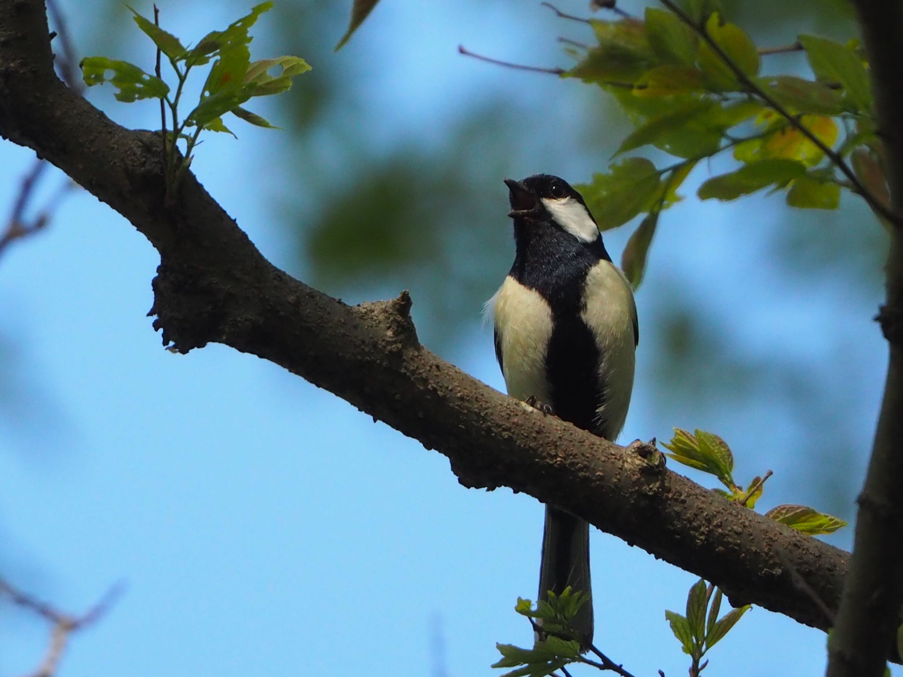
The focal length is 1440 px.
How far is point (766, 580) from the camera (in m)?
0.39
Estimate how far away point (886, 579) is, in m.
0.31
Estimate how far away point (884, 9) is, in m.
0.27
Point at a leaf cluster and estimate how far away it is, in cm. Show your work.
Pixel: (723, 467)
Edges: (673, 437), (830, 533)
Apparent span = √((830 - 673)² + (533 - 437)²) = 184 px
Physical span ≈ 5.1 cm
Distance = focal length × physical span / apparent span = 1440 × 5.1 / 184 = 39.9 cm
